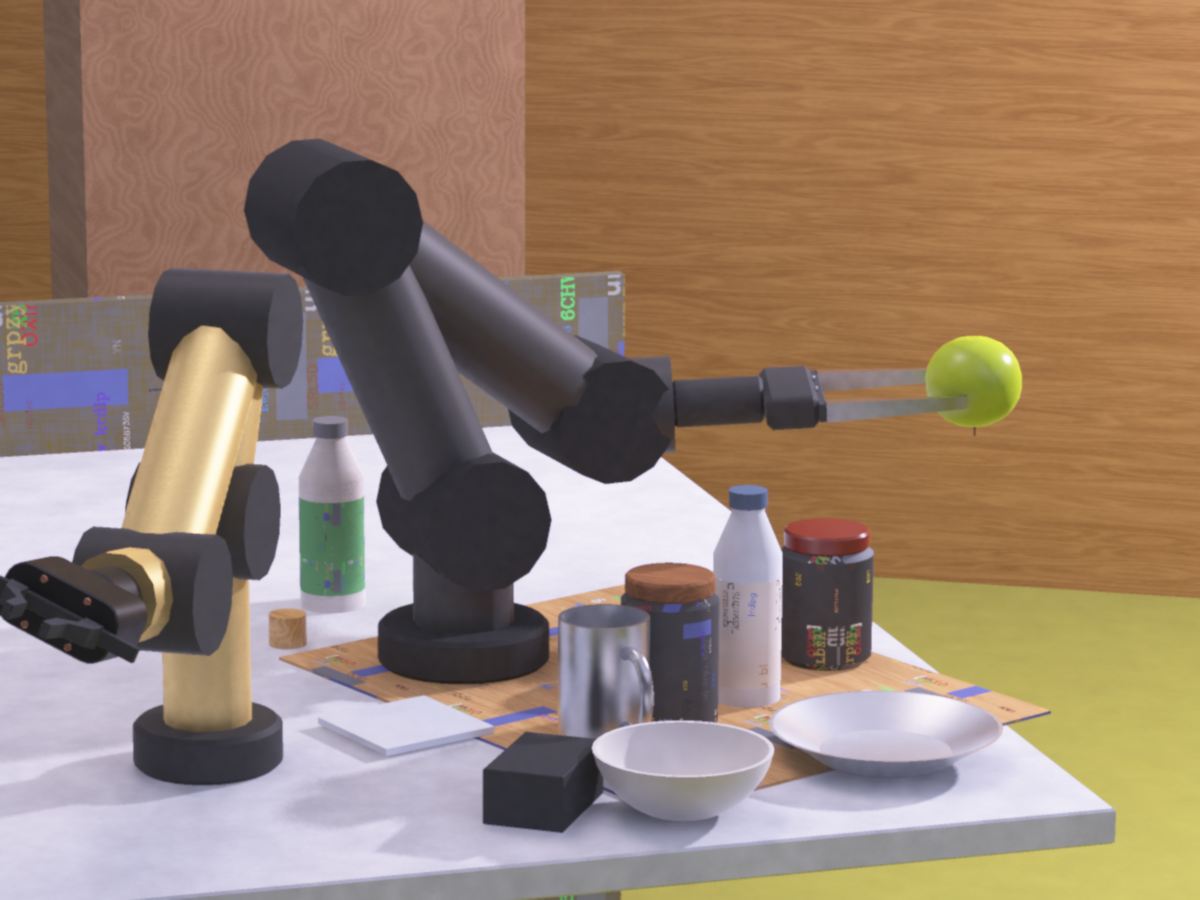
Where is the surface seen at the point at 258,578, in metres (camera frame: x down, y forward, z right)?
(0.094, 2.792, -0.250)

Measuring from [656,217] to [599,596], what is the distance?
2505mm

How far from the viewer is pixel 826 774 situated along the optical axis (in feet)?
9.282

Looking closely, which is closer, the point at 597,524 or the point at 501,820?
the point at 501,820

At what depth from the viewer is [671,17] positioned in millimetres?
5675

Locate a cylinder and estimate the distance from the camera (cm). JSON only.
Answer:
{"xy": [287, 628], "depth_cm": 313.7}

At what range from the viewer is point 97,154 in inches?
162.16

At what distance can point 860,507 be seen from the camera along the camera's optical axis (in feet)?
18.959

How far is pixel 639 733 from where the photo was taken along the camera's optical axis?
9.139 feet

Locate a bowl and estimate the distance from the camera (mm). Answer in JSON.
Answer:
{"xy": [683, 767], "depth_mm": 2786}

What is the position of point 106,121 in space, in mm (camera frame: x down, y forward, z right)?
(-354, 4114, -533)

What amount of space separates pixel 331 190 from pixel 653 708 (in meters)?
0.464

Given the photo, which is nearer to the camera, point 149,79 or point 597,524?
point 597,524

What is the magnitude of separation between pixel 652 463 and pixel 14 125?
9.702 feet

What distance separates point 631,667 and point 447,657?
24.0 cm

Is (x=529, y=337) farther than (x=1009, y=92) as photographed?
No

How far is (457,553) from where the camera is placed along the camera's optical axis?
9.890 ft

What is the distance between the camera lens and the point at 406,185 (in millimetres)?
2929

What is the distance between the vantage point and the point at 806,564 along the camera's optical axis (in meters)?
3.056
